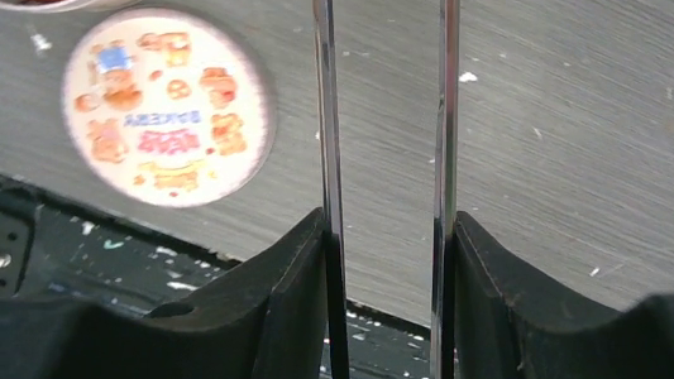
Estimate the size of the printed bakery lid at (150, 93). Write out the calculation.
Physical size ≈ 13.2 cm
Edge pixels: (90, 33), (242, 185)
Size in the image = √((242 − 90)² + (185 − 33)²) = 215 px
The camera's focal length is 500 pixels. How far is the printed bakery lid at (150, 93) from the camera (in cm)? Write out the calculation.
Distance = focal length × physical size / size in the image = 500 × 13.2 / 215 = 30.7 cm
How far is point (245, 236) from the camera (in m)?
0.37
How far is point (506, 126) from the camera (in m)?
0.35
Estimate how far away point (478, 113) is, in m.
0.34
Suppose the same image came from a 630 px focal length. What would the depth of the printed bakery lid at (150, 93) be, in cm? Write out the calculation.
Distance = focal length × physical size / size in the image = 630 × 13.2 / 215 = 38.7 cm
